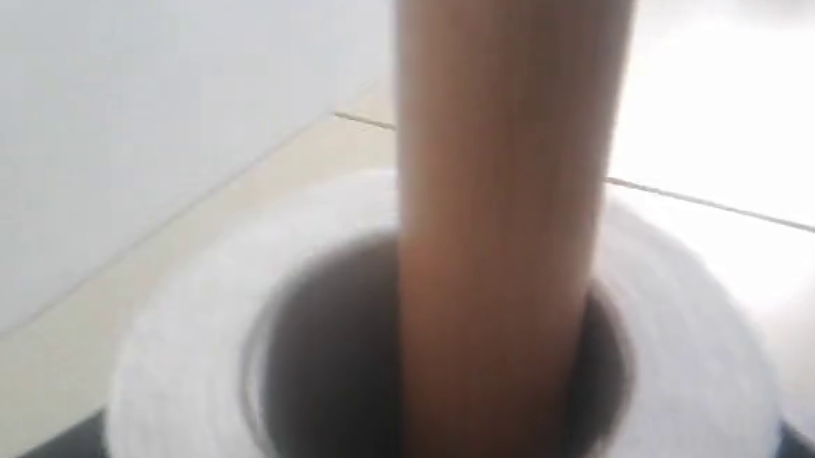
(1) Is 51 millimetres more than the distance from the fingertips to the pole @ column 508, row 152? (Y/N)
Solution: N
